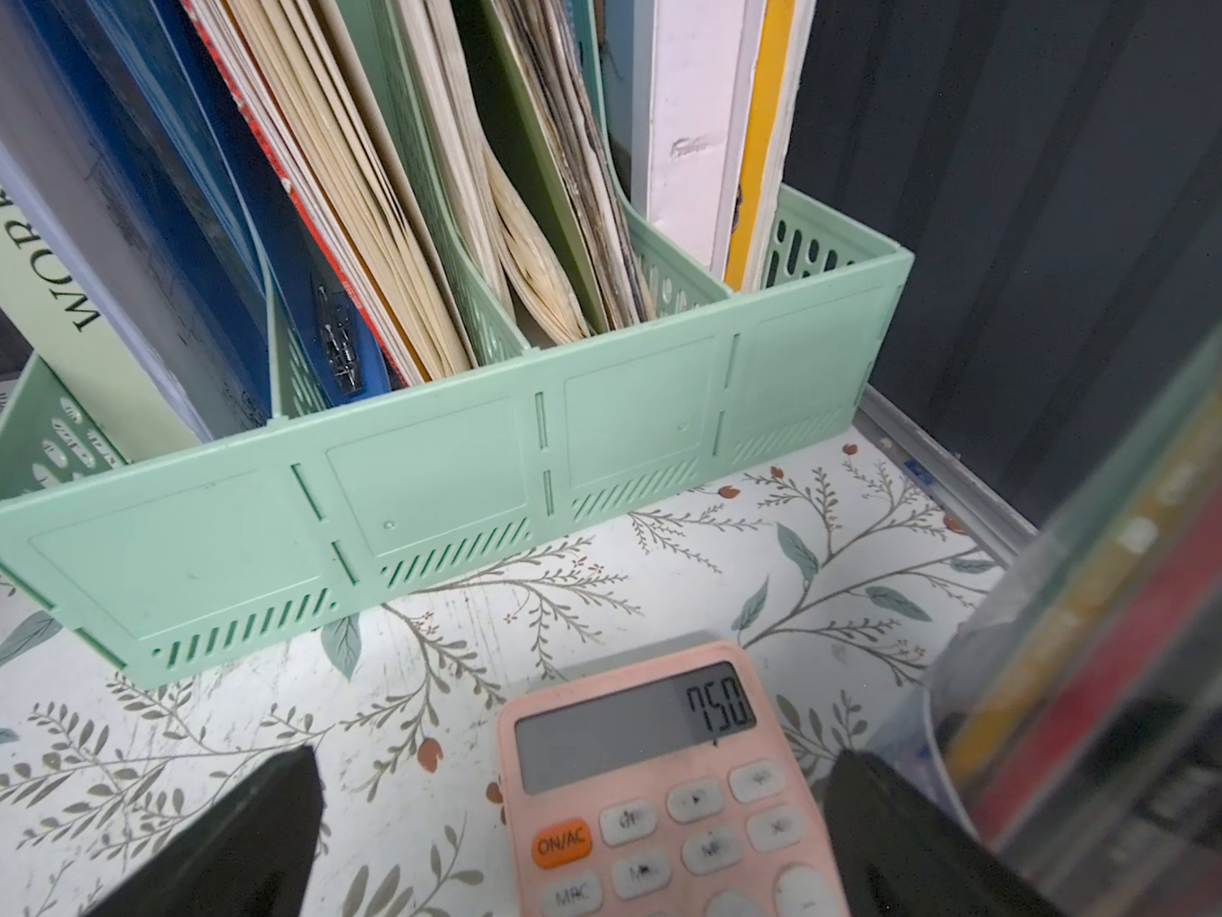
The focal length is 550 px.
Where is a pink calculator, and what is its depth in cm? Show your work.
Position in the image: (675, 863)
Endpoints: (518, 878), (810, 797)
Size in pixels = sqrt((810 - 518)**2 + (878 - 797)**2) = 303 px
Real size ~ 9.0 cm
Depth = focal length * real size / size in pixels = 550 * 9.0 / 303 = 16.3 cm
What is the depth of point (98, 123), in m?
0.182
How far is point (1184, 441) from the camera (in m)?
0.069
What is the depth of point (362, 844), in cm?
17.4
